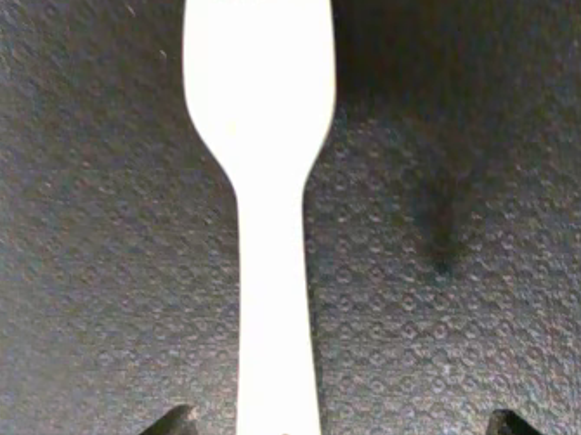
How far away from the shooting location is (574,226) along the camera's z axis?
0.109 m

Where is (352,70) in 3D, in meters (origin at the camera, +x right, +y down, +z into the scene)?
(0.012, -0.027, 0.104)

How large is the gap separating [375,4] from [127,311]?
0.267 feet

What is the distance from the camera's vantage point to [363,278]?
0.116 m

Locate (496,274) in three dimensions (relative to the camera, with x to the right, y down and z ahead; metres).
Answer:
(0.043, 0.012, 0.113)

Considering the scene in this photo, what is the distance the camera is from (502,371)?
118mm

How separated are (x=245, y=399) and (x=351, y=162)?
5.5 cm

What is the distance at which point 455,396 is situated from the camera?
0.120 meters

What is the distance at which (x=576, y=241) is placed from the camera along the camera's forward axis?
110 millimetres

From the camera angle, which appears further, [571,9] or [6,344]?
[6,344]

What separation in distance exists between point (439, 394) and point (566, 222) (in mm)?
45

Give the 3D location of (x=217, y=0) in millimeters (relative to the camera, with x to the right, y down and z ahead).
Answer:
(-12, -38, 101)

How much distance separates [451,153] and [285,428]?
67 millimetres

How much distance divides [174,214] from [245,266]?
0.060 ft

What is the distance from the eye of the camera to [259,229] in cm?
11.2

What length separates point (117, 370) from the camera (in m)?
0.129

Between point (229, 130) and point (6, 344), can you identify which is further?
point (6, 344)

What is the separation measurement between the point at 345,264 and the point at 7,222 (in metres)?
0.072

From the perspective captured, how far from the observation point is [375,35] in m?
0.103

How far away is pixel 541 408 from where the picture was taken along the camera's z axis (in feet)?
0.390
